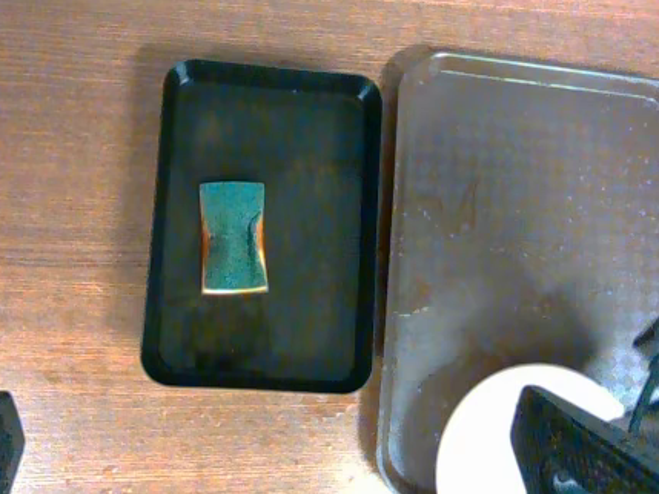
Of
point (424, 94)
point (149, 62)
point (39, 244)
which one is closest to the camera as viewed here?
point (39, 244)

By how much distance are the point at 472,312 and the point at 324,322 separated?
0.456ft

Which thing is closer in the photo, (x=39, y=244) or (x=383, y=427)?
(x=39, y=244)

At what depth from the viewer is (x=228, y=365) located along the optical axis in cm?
42.9

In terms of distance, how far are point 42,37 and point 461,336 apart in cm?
47.3

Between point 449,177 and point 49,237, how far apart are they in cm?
36.9

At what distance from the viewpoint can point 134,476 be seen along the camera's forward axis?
1.330 ft

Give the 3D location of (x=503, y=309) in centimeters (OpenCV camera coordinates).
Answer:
(16.0, 5.8, 48.7)

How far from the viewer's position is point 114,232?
420 millimetres

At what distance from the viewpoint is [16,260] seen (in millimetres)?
400

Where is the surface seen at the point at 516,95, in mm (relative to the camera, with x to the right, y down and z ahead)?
(183, -150, 512)

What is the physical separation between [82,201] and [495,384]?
400 mm

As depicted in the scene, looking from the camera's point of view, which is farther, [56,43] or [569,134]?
[569,134]

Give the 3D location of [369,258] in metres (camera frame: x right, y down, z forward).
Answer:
(0.034, 0.010, 0.459)

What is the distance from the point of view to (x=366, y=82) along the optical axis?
0.442 meters

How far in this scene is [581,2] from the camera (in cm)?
53.8

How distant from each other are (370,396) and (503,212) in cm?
21.4

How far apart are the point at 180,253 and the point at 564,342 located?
366 mm

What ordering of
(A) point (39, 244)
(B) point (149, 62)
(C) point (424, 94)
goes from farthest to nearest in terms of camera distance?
(C) point (424, 94) → (B) point (149, 62) → (A) point (39, 244)

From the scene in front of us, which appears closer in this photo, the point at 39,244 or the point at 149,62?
the point at 39,244

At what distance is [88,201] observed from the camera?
0.418m

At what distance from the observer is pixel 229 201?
1.364ft

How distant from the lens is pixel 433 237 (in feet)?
1.574
